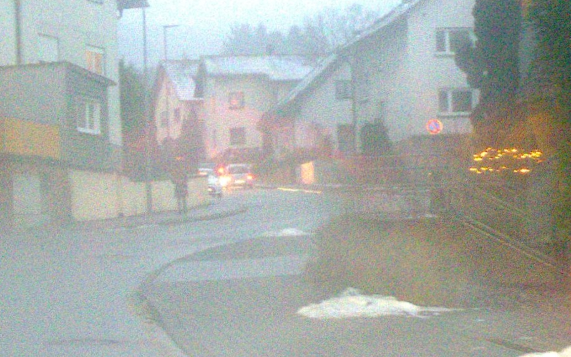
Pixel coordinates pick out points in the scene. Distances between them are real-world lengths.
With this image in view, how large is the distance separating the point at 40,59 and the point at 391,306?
154 ft

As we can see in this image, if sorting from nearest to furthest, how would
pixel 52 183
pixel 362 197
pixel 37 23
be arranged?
pixel 362 197, pixel 52 183, pixel 37 23

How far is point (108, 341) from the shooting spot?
65.8 ft

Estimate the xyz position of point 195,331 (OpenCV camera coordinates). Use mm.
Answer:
(-898, 1512, 21174)

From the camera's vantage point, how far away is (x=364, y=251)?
26496 mm

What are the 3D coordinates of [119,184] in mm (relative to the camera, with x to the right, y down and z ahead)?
(-4793, 163, 61568)

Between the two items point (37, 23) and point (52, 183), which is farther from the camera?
point (37, 23)

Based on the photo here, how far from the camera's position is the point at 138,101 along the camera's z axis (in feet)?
244

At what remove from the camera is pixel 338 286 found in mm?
25802

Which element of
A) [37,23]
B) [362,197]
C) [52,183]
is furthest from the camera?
[37,23]

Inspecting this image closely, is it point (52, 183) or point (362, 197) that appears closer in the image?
point (362, 197)

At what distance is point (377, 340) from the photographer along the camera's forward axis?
18.6 m

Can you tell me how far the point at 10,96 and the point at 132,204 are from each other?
5245 millimetres

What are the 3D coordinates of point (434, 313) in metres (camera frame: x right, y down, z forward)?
(1.47, 1.33, 21.24)

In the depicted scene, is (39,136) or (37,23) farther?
(37,23)

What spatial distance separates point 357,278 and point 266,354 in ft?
27.9

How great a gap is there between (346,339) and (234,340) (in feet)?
4.97

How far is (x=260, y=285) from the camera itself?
26.5 metres

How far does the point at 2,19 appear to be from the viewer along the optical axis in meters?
65.7

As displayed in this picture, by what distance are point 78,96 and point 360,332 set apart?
132 ft

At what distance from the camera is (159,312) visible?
24.2m

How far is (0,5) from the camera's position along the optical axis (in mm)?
65696

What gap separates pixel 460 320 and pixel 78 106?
129ft
